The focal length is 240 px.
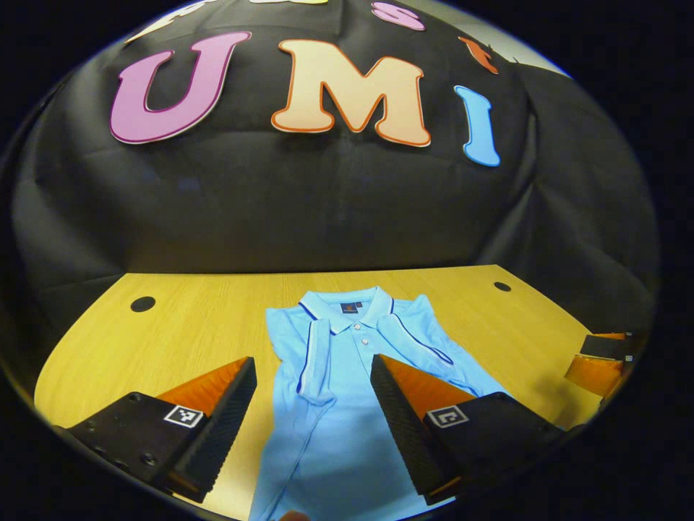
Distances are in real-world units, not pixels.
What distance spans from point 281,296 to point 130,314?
281 mm

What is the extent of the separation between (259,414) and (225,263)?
1.090 feet

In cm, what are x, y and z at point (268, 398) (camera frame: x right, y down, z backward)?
(-7.7, 16.6, -19.3)

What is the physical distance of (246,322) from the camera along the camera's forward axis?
0.997ft

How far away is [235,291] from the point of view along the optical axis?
37.1 cm

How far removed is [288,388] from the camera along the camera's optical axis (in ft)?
0.659

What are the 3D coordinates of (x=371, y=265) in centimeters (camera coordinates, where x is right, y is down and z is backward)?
(5.5, 1.4, -51.5)

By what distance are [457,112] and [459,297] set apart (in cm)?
47.7

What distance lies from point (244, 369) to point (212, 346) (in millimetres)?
183

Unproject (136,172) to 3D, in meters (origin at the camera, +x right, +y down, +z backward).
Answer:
(-0.372, -0.189, -0.258)

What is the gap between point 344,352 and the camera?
276 mm

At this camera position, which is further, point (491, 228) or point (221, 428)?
point (491, 228)

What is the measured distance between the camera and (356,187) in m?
0.416

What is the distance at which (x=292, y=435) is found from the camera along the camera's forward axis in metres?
0.150

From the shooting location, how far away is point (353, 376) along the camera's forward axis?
0.238 meters

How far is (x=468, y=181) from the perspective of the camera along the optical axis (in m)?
0.470

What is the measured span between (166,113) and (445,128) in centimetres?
56.1

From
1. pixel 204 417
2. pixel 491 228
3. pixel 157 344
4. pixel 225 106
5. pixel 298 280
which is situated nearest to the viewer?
pixel 204 417

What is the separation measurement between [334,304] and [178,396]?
303 millimetres

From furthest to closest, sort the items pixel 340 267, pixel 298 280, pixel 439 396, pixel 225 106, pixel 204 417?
pixel 340 267, pixel 298 280, pixel 225 106, pixel 439 396, pixel 204 417

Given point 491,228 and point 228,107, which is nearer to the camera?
point 228,107

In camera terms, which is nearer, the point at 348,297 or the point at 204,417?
the point at 204,417

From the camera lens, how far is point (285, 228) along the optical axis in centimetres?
41.4
